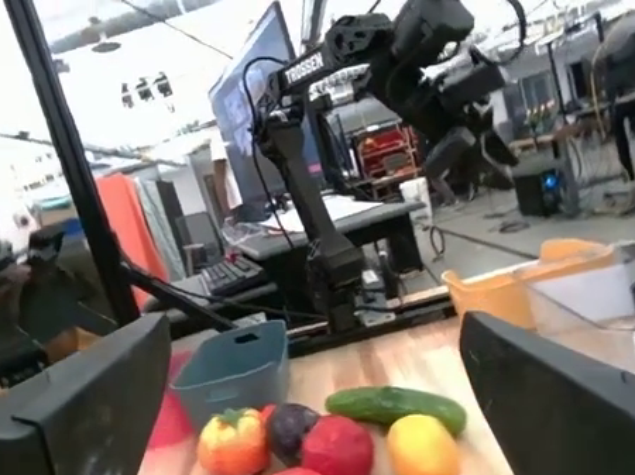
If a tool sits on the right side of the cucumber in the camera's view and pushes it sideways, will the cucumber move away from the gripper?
No.
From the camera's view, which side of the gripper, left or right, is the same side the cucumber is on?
Right.
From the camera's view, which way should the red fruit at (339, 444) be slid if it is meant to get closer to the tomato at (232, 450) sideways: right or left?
Left.
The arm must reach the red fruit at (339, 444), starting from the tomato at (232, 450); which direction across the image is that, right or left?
Right.
